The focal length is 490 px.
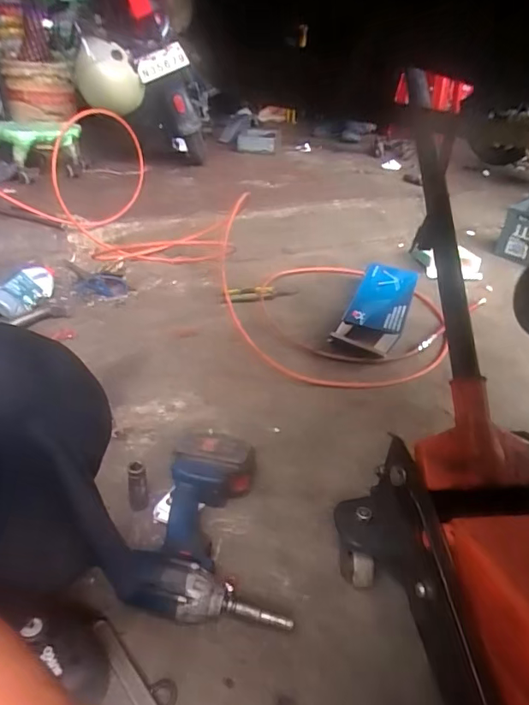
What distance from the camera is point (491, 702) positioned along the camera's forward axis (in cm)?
38.8

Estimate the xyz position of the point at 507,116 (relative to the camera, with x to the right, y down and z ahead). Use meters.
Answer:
(0.921, -0.895, 1.841)

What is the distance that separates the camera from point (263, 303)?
1.170 metres

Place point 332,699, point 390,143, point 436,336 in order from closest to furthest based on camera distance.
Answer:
point 332,699, point 436,336, point 390,143

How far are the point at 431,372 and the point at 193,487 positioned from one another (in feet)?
1.866

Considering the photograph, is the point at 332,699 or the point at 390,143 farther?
the point at 390,143

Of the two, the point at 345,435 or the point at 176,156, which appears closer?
the point at 345,435

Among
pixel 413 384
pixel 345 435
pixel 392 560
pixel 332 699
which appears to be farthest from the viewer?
pixel 413 384

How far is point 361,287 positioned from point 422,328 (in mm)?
168

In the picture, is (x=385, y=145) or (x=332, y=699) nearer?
(x=332, y=699)

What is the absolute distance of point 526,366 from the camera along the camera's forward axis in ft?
3.285

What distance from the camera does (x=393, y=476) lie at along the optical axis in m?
0.576

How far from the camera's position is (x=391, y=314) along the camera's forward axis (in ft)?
3.443

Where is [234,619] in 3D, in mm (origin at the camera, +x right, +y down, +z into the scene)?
(-34, 309, 560)

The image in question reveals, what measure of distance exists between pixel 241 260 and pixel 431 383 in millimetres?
660

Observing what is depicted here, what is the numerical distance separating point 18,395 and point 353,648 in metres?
0.489

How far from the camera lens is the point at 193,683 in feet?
1.676

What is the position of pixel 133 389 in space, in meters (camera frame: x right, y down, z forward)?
(-0.240, 0.068, 0.892)

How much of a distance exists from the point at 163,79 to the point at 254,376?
1.298m

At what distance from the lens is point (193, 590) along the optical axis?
1.756 ft

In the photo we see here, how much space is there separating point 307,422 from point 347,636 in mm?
359

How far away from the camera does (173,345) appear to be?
104.5 cm

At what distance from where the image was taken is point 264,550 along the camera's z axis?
636 millimetres
